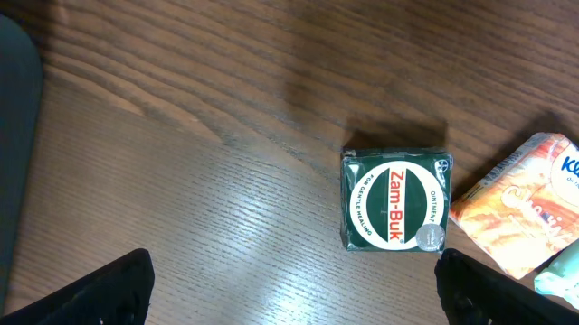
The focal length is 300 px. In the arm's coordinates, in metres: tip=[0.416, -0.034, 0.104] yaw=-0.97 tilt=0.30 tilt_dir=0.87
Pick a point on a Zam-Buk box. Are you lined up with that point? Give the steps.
Zam-Buk box: pixel (396, 202)
Spot straight below the gripper: (304, 185)
Error right in the picture: about 0.056 m
Error up in the picture: about -0.003 m
Picture right, in the arm's axes = (cos(yaw), sin(yaw)) = (cos(-0.97), sin(-0.97)) = (0.565, -0.825)
Picture up, in the arm's axes = (-sin(yaw), cos(yaw)) = (0.825, 0.565)
Move = error right * picture right + error up * picture up = 0.056 * (0.565, -0.825) + (-0.003) * (0.825, 0.565) = (0.029, -0.048) m
Goal = tip + move = (0.416, -0.034) + (0.029, -0.048) = (0.445, -0.082) m
Length of the move = sqrt(0.029^2 + (-0.048)^2) = 0.056 m
Lined up (within 0.02 m)? 0.056 >= 0.02, so no
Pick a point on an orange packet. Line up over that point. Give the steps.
Orange packet: pixel (511, 217)
Spot straight below the gripper: (304, 185)
Error right in the picture: about 0.120 m
Error up in the picture: about -0.008 m
Picture right, in the arm's axes = (cos(yaw), sin(yaw)) = (cos(-0.97), sin(-0.97)) = (0.565, -0.825)
Picture up, in the arm's axes = (-sin(yaw), cos(yaw)) = (0.825, 0.565)
Move = error right * picture right + error up * picture up = 0.120 * (0.565, -0.825) + (-0.008) * (0.825, 0.565) = (0.061, -0.104) m
Goal = tip + move = (0.416, -0.034) + (0.061, -0.104) = (0.477, -0.138) m
Length of the move = sqrt(0.061^2 + (-0.104)^2) = 0.121 m
Lined up before moving (within 0.02 m)? 0.121 >= 0.02, so no
